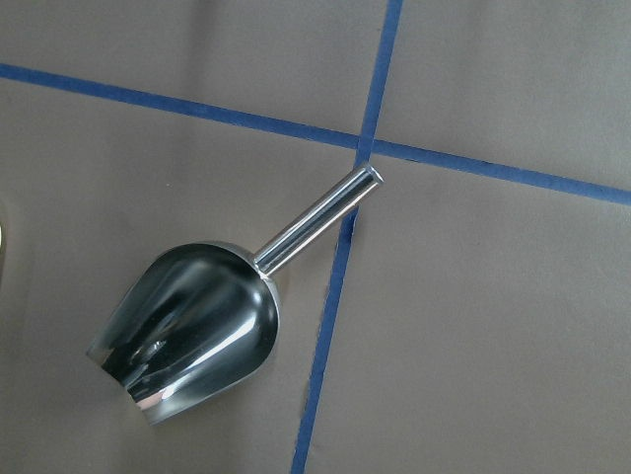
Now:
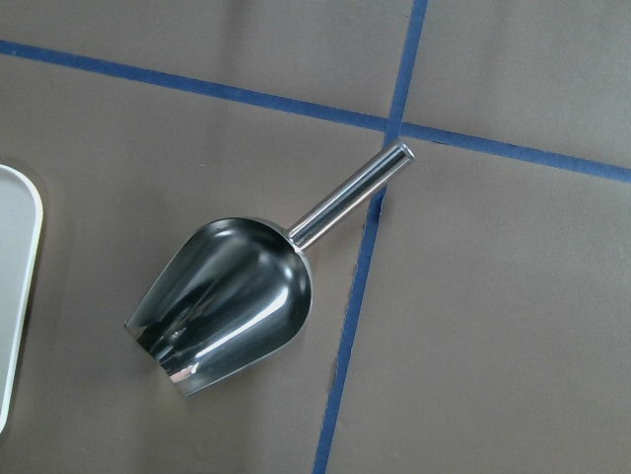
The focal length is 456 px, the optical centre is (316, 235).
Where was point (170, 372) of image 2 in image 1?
[137, 398]
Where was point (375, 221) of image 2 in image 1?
[347, 241]
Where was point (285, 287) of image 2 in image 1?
[253, 312]
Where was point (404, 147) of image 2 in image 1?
[372, 171]
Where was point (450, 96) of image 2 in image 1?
[423, 112]
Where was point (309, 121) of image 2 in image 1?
[278, 139]
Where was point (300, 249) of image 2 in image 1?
[266, 275]
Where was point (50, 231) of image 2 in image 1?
[10, 253]
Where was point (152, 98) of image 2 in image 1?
[114, 114]
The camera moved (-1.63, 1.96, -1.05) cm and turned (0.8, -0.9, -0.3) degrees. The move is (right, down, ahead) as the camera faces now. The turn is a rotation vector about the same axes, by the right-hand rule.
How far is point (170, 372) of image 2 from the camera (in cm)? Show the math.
Match in image 1: (137, 398)
Lens distortion: small
Without the rotation = (137, 398) rotated by (-0.8, 0.9, 0.3) degrees = (143, 403)
Disparity in y = 403 − 372 = 31 px
Pixels from centre = 403 − 235 = 168 px
Depth = (focal length × move down − pixels from centre × move ahead) / disparity = (456 × 1.96 − 168 × (-1.05)) / 31 = (893.76 − (-176.4)) / 31 = 1070.16 / 31 = 34.5 cm
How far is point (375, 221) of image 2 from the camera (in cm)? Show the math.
Match in image 1: (347, 241)
Lens distortion: small
Without the rotation = (347, 241) rotated by (-0.8, 0.9, 0.3) degrees = (354, 248)
Disparity in y = 248 − 221 = 27 px
Pixels from centre = 248 − 235 = 13 px
Depth = (focal length × move down − pixels from centre × move ahead) / disparity = (456 × 1.96 − 13 × (-1.05)) / 27 = (893.76 − (-13.65)) / 27 = 907.41 / 27 = 33.6 cm
